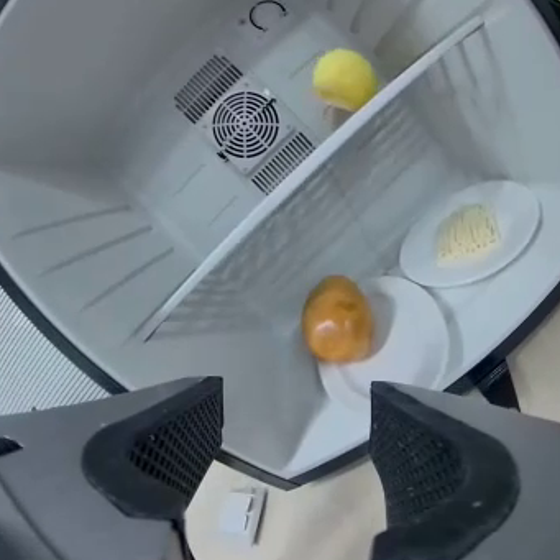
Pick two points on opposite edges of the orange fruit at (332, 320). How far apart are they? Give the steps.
Physical size ≈ 6.3 cm
Endpoints: (301, 320), (371, 320)
Size in pixels = 371 - 301 = 70 px
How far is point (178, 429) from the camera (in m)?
0.059
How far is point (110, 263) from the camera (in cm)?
19.5
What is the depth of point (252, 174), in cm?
28.5
